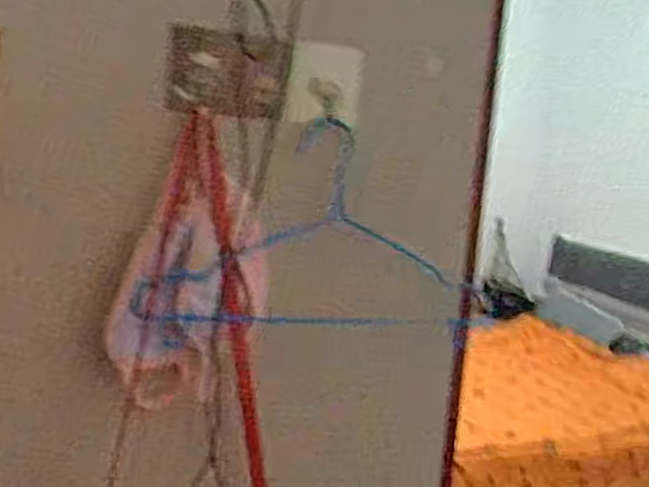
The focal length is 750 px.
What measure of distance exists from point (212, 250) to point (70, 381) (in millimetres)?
184

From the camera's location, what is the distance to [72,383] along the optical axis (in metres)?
0.725

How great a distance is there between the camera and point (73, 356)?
2.389 ft

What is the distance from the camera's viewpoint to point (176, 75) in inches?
27.80

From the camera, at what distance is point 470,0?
0.879 m

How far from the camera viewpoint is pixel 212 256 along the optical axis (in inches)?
28.85

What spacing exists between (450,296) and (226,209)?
11.70 inches

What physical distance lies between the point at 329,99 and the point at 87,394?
37.2cm

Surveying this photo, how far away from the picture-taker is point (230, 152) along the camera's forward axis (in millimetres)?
721

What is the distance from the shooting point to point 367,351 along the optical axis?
3.094 feet

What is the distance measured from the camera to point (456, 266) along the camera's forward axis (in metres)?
0.874

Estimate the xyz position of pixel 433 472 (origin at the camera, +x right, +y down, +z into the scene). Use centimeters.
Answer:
(13.2, 27.7, 90.9)

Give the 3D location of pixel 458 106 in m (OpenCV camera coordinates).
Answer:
(0.158, -0.161, 0.881)

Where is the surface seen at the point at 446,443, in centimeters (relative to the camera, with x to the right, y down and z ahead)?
(14.9, 24.3, 91.6)

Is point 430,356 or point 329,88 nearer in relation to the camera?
point 329,88

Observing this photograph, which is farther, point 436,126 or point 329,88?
point 436,126

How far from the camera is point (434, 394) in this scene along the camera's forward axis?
0.890 metres

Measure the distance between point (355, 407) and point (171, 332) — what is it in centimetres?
32.1

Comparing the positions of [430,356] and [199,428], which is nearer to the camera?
[199,428]

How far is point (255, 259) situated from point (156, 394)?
6.37 inches

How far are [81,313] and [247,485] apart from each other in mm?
239
